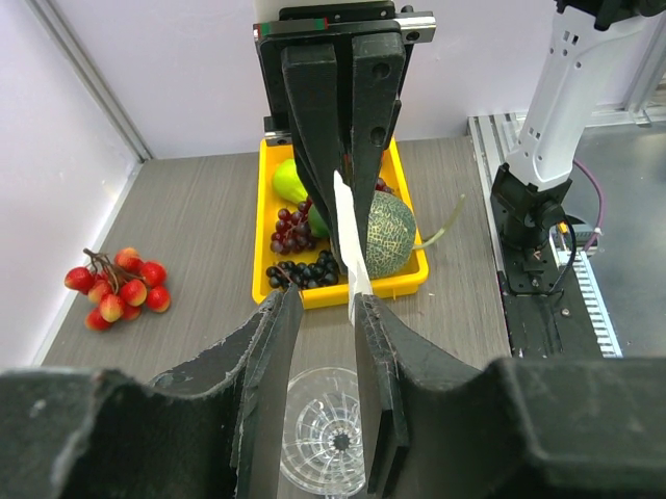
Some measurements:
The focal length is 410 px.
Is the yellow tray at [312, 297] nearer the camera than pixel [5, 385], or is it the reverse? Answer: Pretty sure it's pixel [5, 385].
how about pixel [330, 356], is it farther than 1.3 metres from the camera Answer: nope
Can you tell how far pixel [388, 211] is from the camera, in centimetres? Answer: The depth is 51.6 centimetres.
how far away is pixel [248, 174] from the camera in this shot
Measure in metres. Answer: Maybe 0.829 metres.
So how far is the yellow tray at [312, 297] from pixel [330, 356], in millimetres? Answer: About 86 millimetres.
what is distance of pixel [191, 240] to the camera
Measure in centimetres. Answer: It's 74.4 centimetres away.
